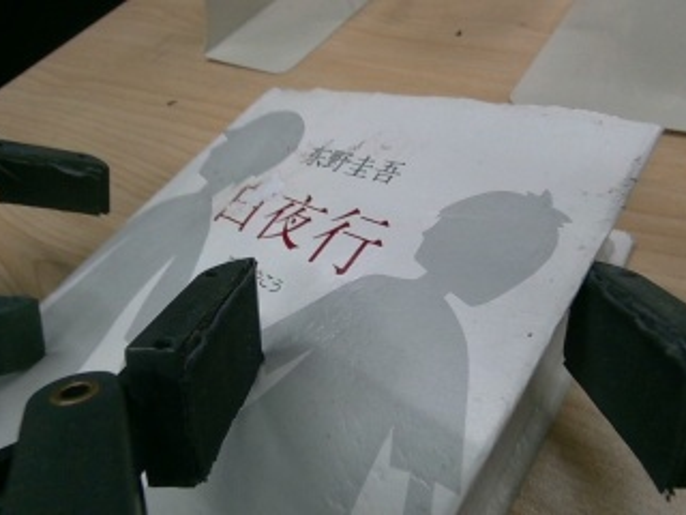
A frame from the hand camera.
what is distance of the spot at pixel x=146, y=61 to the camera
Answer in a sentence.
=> Relative to the camera, the spot at pixel x=146, y=61 sits at a depth of 368 millimeters.
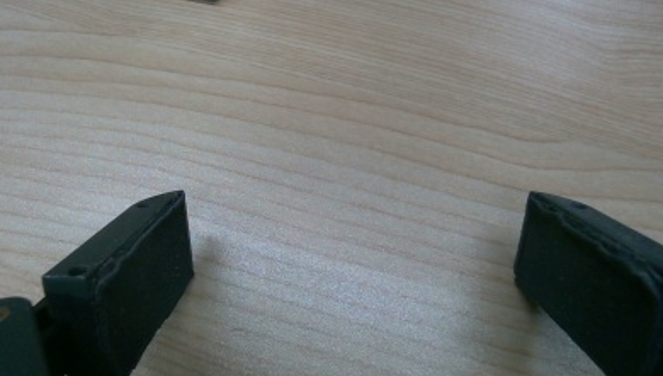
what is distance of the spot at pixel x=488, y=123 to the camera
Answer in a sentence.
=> Relative to the camera, the spot at pixel x=488, y=123 sits at a depth of 123 millimeters.
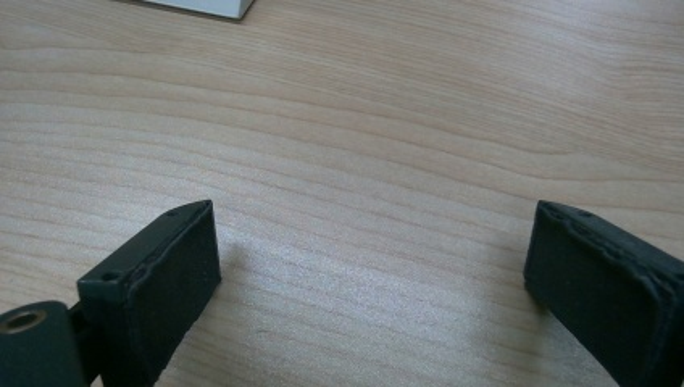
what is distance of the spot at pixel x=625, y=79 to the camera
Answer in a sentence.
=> Relative to the camera, the spot at pixel x=625, y=79 sits at a depth of 133 millimeters.
